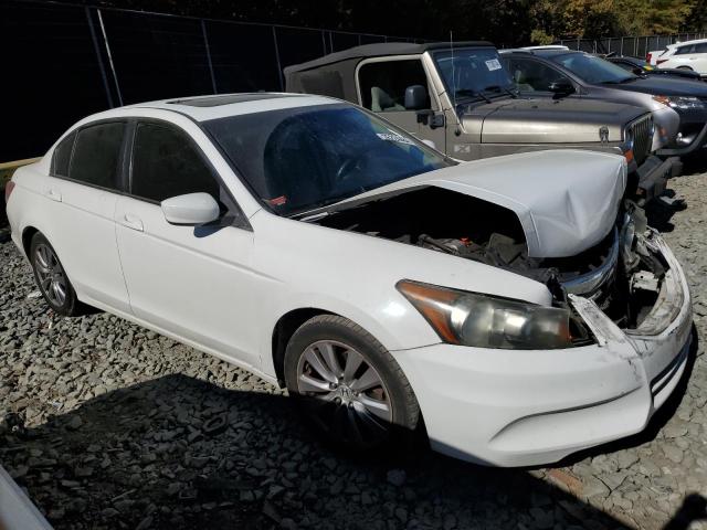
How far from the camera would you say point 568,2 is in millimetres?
35938

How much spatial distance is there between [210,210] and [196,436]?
1180 mm

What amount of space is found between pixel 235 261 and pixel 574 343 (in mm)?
1575

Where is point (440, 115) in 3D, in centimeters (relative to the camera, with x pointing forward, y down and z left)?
(563, -149, -86)

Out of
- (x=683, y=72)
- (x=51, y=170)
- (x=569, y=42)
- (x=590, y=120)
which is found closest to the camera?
(x=51, y=170)

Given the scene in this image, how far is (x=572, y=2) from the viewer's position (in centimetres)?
3572

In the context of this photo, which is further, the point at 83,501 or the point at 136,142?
the point at 136,142

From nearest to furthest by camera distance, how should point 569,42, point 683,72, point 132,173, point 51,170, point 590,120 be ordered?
point 132,173, point 51,170, point 590,120, point 683,72, point 569,42

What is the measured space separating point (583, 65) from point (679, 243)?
426cm

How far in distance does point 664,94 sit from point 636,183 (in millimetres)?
3729

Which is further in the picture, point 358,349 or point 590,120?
point 590,120

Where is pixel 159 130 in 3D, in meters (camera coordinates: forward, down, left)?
(3.36, -0.80, 1.15)

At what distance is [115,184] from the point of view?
11.6 feet

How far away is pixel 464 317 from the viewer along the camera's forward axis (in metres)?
2.16

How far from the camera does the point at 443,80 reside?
5723mm

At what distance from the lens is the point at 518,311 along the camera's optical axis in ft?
7.02

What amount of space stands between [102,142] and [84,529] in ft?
7.94

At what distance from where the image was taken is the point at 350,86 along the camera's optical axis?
6191 millimetres

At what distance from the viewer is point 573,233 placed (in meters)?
2.55

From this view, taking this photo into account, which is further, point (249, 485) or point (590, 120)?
point (590, 120)

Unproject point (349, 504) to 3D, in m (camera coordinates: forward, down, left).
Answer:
(2.43, 1.03, 0.02)

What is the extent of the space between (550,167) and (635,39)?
36007mm

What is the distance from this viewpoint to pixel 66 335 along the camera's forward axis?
4.22 meters
